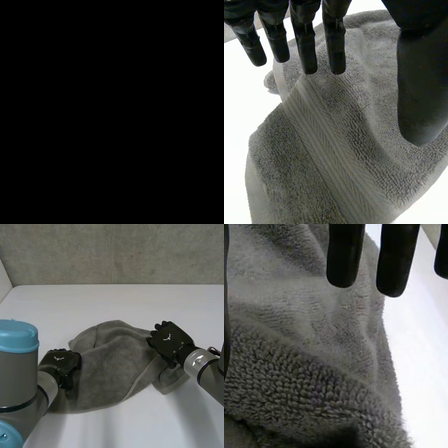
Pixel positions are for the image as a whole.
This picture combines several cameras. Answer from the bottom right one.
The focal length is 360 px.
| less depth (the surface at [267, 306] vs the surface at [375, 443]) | the surface at [375, 443] |
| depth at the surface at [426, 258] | 658mm |
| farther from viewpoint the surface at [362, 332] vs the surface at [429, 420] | the surface at [429, 420] |
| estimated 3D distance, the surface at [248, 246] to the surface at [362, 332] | 106mm |
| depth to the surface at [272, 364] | 123mm |
